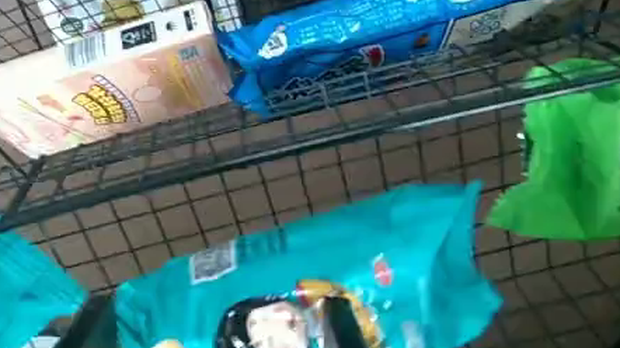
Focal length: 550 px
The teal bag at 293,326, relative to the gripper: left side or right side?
Right.
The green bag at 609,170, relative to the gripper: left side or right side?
Right.
